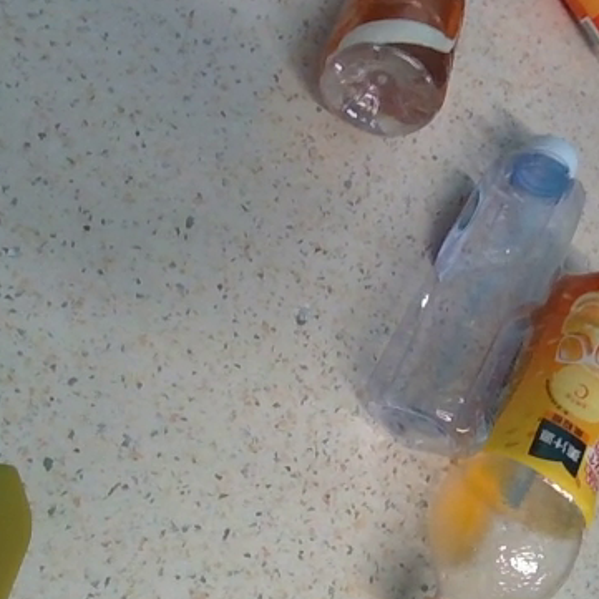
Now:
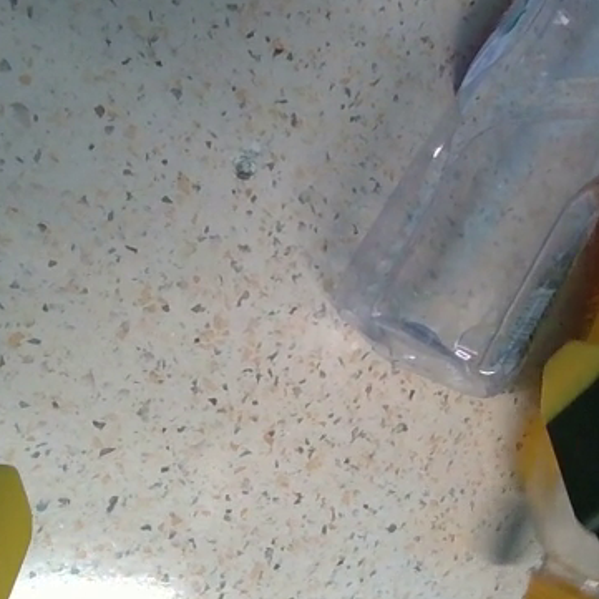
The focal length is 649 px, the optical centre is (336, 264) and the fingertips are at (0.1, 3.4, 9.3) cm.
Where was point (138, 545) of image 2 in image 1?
[242, 567]
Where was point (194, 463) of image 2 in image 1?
[277, 512]
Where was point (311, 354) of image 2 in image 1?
[351, 441]
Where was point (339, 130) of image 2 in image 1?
[358, 294]
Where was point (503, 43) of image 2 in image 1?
[463, 233]
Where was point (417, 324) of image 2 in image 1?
[421, 413]
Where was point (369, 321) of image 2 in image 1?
[389, 416]
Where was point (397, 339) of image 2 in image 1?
[411, 429]
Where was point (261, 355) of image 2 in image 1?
[317, 439]
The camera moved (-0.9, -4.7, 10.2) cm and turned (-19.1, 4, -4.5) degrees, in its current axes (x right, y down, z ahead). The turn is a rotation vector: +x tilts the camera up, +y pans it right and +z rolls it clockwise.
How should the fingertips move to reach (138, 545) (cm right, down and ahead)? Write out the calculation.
Match in image 1: (242, 567)
Lens distortion: small
Corrected for the turn = (242, 567) rotated by (19.1, -4, 4.5) degrees = (192, 325)
Disparity in y = 325 − 545 = -220 px
Pixels from centre = 325 − 264 = 61 px
Depth = (focal length × move down − pixels from centre × move ahead) ÷ disparity = (649 × (-4.7) − 61 × 10.2) ÷ (-220) = (-3050.3 − 622.2) ÷ (-220) = -3672.5 ÷ (-220) = 16.7 cm
Right of the camera = (x − centre x) × depth ÷ focal length = (138 − 336) × 16.7 ÷ 649 = -5.1 cm
Down from the camera = (y − centre y) × depth ÷ focal length = (545 − 264) × 16.7 ÷ 649 = 7.2 cm
From the fingertips = (right, down, depth) − fingertips = (-5.1, 7.2, 16.7) − (0.1, 3.4, 9.3) = (-5.2, 3.8, 7.4) cm
Between the fingers? no
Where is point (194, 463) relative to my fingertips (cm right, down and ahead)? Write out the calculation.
Match in image 1: (277, 512)
Lens distortion: small
Corrected for the turn = (277, 512) rotated by (19.1, -4, 4.5) degrees = (226, 279)
Disparity in y = 279 − 463 = -184 px
Pixels from centre = 279 − 264 = 15 px
Depth = (focal length × move down − pixels from centre × move ahead) ÷ disparity = (649 × (-4.7) − 15 × 10.2) ÷ (-184) = (-3050.3 − 153) ÷ (-184) = -3203.3 ÷ (-184) = 17.4 cm
Right of the camera = (x − centre x) × depth ÷ focal length = (194 − 336) × 17.4 ÷ 649 = -3.8 cm
Down from the camera = (y − centre y) × depth ÷ focal length = (463 − 264) × 17.4 ÷ 649 = 5.3 cm
From the fingertips = (right, down, depth) − fingertips = (-3.8, 5.3, 17.4) − (0.1, 3.4, 9.3) = (-3.9, 1.9, 8.1) cm
Between the fingers? no
